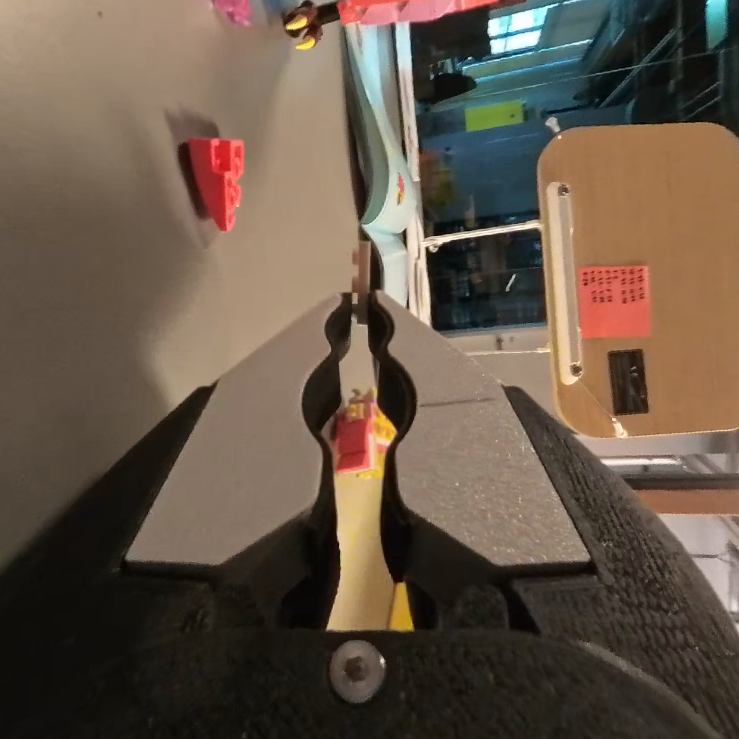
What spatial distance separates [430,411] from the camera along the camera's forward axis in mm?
91

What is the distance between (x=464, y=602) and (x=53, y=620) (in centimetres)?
5.0

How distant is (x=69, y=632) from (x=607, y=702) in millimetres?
60

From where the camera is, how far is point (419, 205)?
0.647 m

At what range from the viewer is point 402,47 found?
52.1 cm

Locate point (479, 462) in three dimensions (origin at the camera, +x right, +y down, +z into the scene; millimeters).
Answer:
(18, 15, 81)

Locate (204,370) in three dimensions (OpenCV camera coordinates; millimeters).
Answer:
(-45, 0, 129)

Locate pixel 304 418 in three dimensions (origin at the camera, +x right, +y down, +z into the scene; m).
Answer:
(-0.012, 0.009, 0.089)

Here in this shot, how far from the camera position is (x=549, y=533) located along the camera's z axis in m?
0.070

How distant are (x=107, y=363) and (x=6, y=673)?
5.5 centimetres

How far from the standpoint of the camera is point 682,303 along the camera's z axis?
0.525m

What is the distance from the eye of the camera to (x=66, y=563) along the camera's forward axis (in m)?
0.066

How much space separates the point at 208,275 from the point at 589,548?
0.111m

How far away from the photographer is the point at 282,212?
0.186 meters

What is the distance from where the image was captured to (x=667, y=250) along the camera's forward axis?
1.713ft

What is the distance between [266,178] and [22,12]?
0.097 m

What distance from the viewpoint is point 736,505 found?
2744 mm
